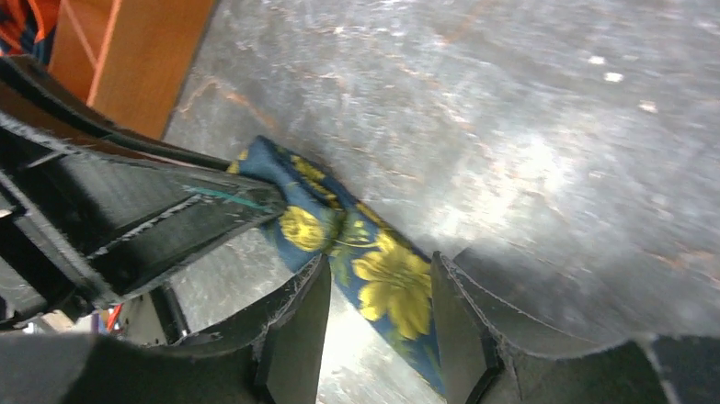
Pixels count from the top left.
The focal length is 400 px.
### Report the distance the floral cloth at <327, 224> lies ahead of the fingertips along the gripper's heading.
2.7 centimeters

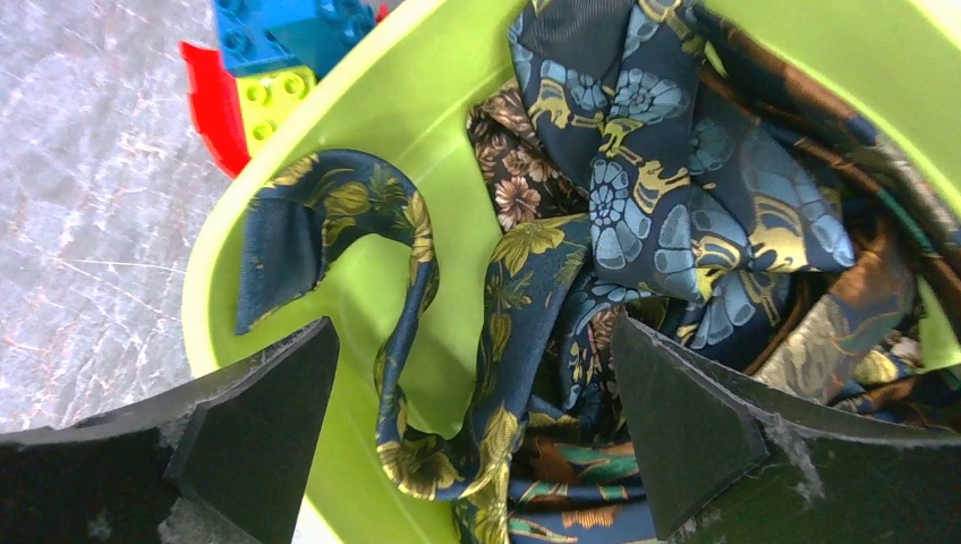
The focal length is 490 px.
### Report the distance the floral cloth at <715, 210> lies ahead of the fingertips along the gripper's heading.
4.6 centimeters

